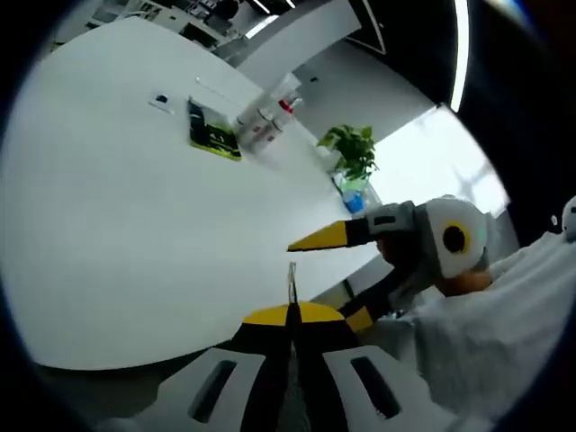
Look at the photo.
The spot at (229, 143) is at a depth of 33.6 centimetres.
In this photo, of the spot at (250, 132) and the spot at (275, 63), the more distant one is the spot at (275, 63).
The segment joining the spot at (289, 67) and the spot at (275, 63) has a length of 24.8 centimetres.
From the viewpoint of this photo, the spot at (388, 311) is 13.4 centimetres away.
